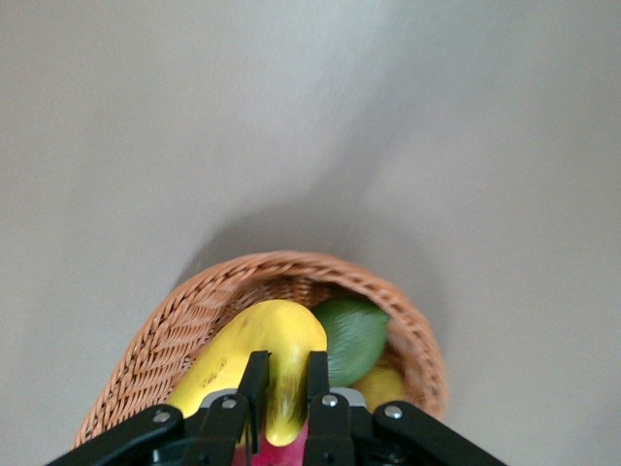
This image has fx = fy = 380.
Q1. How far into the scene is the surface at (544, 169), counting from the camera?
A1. 32.5 cm

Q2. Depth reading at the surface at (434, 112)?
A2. 31.2 cm

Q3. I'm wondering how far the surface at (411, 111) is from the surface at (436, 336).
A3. 20.5 cm

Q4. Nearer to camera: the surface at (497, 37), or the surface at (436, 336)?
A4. The surface at (497, 37)

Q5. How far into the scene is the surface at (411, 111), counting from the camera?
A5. 31.2 cm

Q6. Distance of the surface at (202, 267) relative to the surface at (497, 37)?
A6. 31.2 cm

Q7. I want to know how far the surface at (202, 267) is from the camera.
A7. 32.9 cm

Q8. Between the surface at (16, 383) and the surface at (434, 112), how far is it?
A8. 44.5 cm

